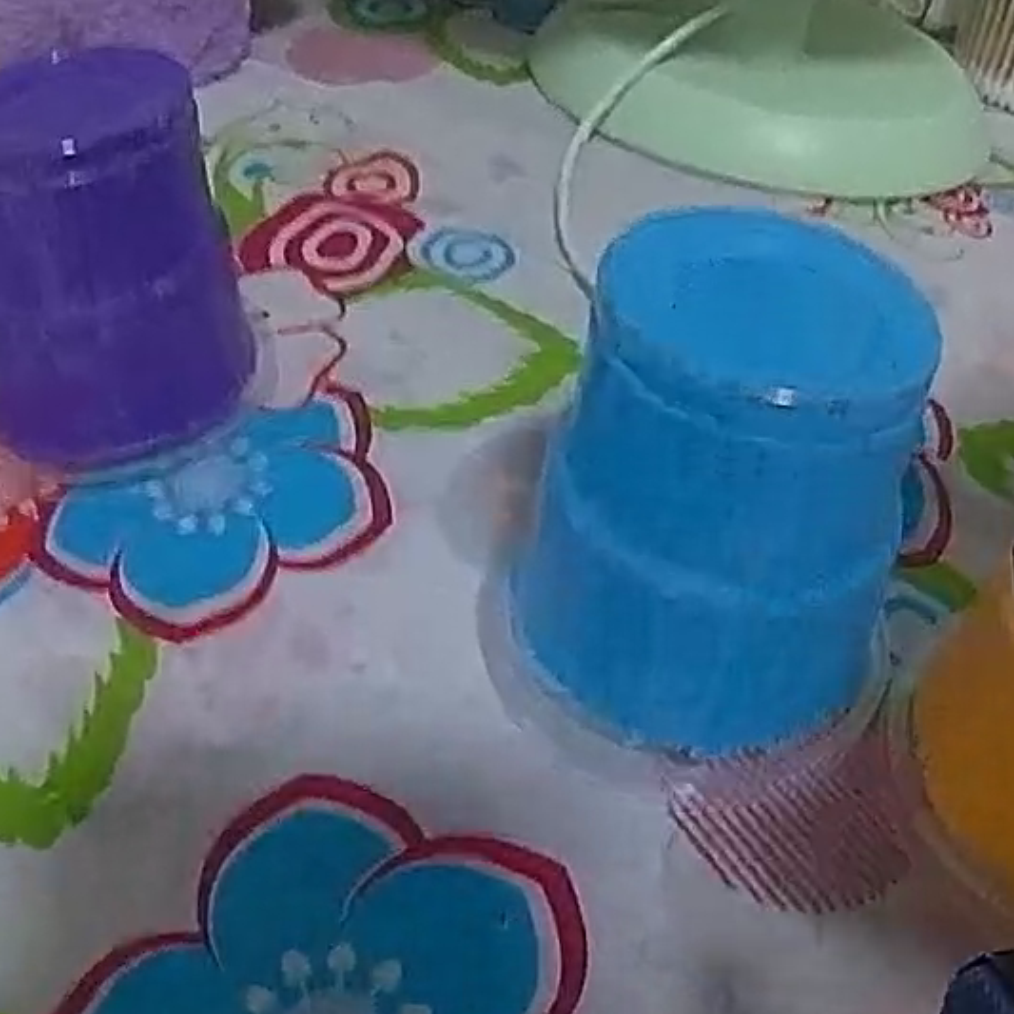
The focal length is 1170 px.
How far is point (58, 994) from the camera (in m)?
0.175
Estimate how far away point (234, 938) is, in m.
0.183
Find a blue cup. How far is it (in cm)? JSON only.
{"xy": [720, 497], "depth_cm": 16.3}
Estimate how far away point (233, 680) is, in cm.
21.7
